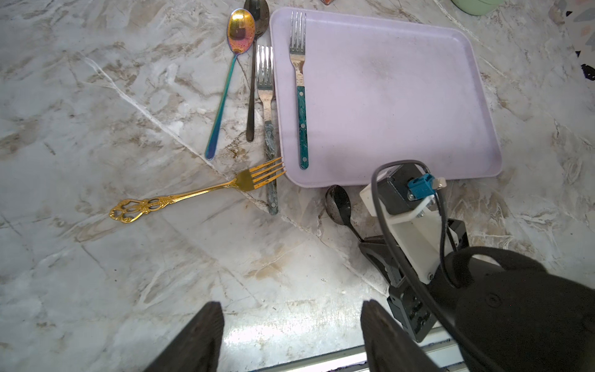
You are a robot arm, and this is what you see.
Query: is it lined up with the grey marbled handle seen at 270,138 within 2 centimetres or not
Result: No
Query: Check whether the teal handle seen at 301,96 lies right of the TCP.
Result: Yes
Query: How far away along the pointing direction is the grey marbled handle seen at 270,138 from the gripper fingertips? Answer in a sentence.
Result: Looking down the gripper's axis, the fingertips are behind the grey marbled handle seen at 270,138 by 21.8 centimetres.
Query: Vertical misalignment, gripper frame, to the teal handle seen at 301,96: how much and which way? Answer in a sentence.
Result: In the eye-in-hand camera, the up/down gap between the gripper's aim and the teal handle seen at 301,96 is 6.9 centimetres up.
